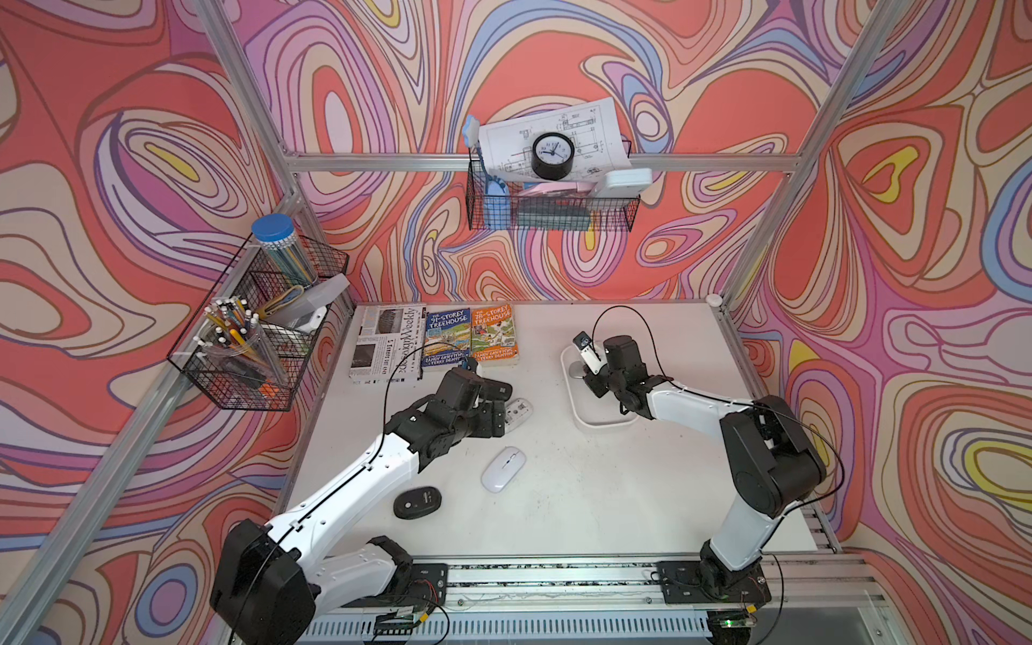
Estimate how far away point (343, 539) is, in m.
0.465
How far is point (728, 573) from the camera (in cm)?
63.5
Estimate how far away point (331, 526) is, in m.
0.435
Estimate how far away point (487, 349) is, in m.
1.085
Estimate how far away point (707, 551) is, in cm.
67.0
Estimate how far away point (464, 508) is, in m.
0.841
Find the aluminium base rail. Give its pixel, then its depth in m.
(490, 599), 0.737 m
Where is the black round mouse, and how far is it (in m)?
(416, 502), 0.822 m
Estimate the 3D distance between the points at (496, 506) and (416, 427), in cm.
38.6
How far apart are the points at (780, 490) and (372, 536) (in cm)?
61.5
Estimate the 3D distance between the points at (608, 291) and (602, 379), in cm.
47.3
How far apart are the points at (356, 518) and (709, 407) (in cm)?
49.3
